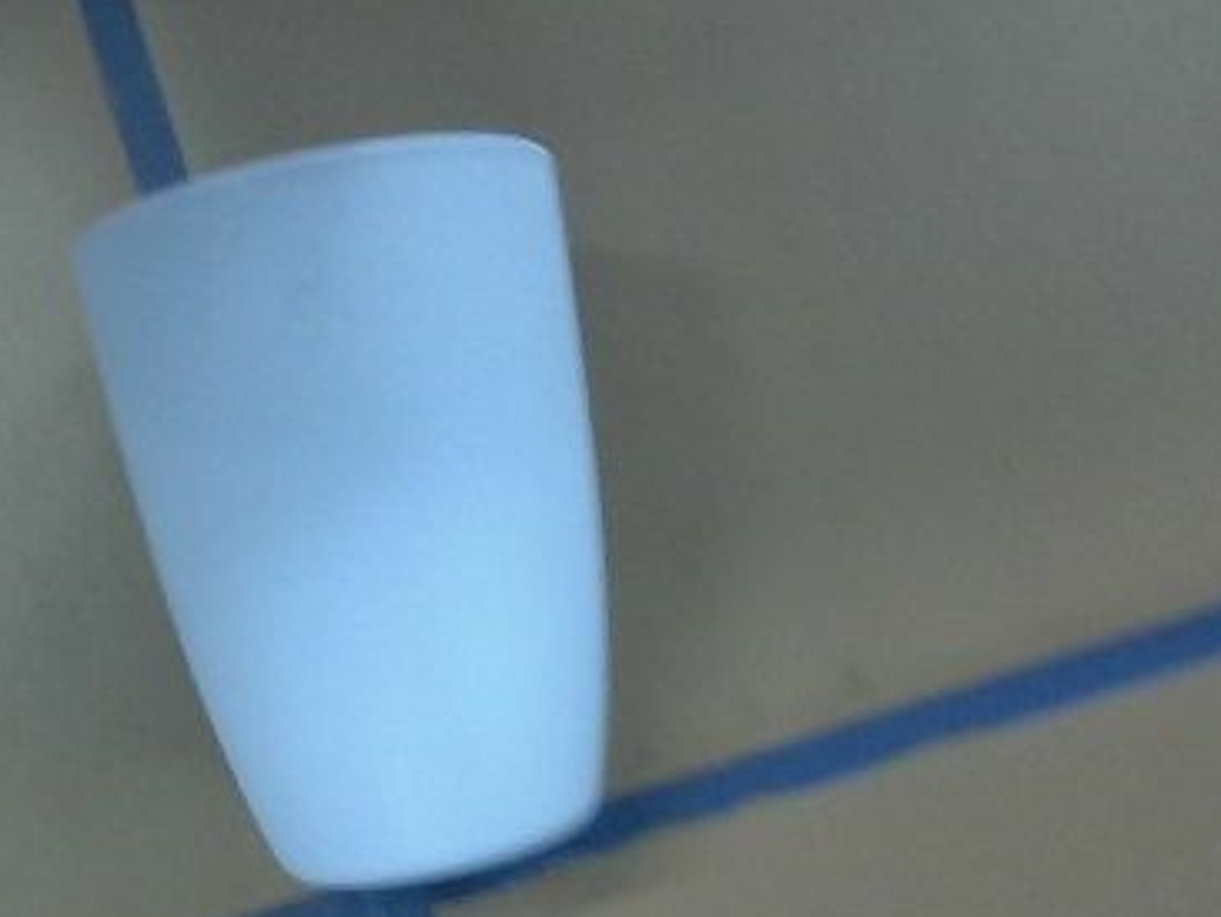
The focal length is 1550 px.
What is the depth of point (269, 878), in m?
0.288
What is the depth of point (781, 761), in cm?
28.7
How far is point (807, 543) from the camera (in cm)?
28.9
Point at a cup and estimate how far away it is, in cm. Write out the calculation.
Location: (329, 329)
Opposite edges: (304, 151), (425, 877)
Size in the image = √((425 - 304)² + (877 - 151)²) = 736 px
True size ≈ 10.7 cm
Depth = focal length × true size / size in the image = 1550 × 10.7 / 736 = 22.5 cm
